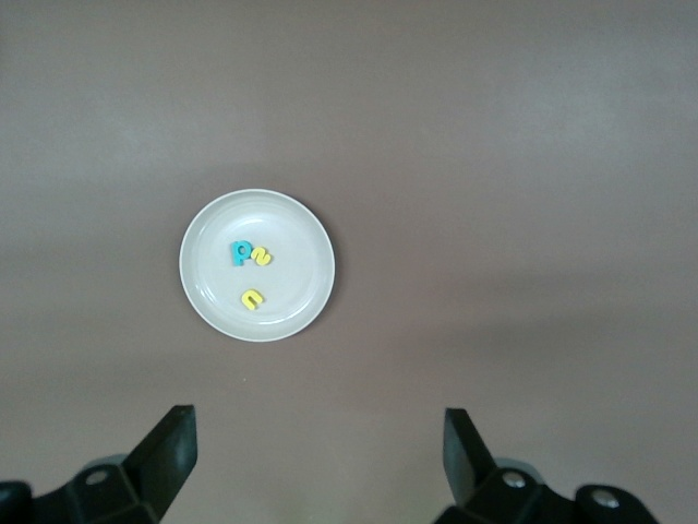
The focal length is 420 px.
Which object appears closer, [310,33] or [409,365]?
[310,33]

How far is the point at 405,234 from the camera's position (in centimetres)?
56.2

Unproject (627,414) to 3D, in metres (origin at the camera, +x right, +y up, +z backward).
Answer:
(0.405, -0.221, -0.613)

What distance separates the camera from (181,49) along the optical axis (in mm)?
518

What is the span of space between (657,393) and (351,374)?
44.6 cm

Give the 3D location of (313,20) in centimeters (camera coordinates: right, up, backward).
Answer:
(-4.7, 29.9, -51.5)

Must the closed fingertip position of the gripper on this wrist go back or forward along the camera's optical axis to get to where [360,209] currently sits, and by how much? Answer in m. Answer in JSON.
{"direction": "forward", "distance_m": 0.392}

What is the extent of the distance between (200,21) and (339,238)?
1.042 ft

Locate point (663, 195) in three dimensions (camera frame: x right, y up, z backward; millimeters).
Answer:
(417, 91, -559)

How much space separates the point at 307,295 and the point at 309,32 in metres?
0.332

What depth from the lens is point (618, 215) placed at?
563 millimetres

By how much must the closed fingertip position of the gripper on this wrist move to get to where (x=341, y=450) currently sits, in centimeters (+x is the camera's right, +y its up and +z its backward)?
(-0.4, -21.3, -45.2)

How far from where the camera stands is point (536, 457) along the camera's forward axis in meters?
0.623

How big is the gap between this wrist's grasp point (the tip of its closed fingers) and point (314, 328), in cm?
42.2

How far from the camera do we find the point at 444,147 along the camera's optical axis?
544 mm

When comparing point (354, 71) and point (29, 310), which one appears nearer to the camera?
point (354, 71)

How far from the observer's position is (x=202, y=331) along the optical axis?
581mm

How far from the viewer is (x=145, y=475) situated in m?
0.113

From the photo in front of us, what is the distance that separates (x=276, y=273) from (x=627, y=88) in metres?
0.512

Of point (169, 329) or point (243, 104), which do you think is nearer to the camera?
point (243, 104)

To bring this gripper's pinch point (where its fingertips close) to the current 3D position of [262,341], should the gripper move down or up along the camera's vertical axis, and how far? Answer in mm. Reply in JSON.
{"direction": "down", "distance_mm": 44}

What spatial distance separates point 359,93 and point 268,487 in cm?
57.2

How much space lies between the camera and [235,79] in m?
0.525

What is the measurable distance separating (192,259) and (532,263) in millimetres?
454

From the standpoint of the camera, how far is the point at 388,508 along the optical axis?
0.634 m
